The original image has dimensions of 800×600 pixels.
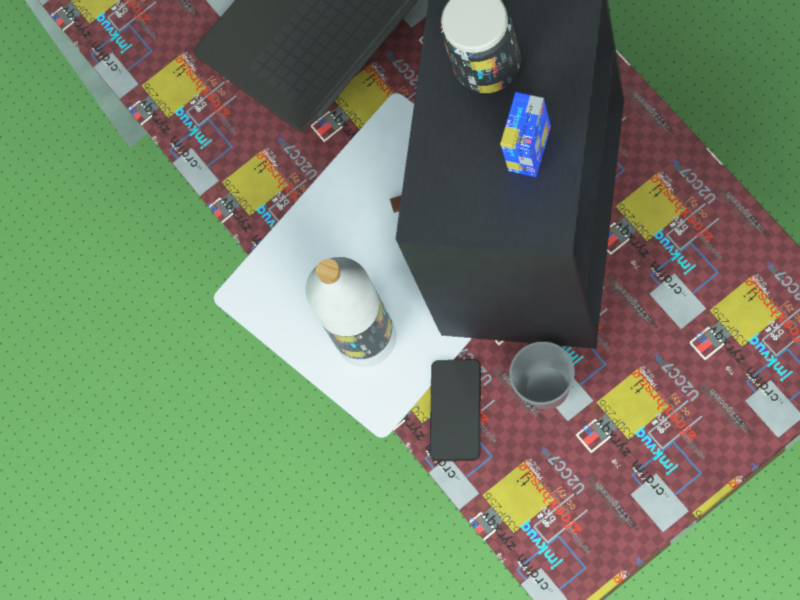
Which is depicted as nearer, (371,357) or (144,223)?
(371,357)

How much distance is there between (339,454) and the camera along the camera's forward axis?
13.970ft

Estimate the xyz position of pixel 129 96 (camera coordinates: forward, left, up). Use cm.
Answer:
(364.5, 40.5, 30.4)

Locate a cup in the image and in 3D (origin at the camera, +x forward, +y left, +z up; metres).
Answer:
(542, 374), at (3.414, -0.200, -0.104)

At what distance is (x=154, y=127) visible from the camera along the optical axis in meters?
3.623

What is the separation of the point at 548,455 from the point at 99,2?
99.2 cm

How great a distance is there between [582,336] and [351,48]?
581 millimetres

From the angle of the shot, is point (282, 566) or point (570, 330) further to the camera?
point (282, 566)

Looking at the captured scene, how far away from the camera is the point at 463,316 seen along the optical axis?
10.987 ft

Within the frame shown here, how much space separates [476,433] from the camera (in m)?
3.398

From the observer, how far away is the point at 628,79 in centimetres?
353.3

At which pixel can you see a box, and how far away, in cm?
(525,134), 298.3 cm

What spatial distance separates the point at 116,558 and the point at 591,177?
1.389 metres

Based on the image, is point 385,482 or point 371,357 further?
point 385,482

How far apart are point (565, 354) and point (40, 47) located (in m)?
1.632

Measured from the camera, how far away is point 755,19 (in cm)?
438.6

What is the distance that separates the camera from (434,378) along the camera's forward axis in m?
3.431

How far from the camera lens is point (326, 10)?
11.894ft

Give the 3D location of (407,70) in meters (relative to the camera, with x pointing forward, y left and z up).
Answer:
(3.589, -0.011, 0.338)
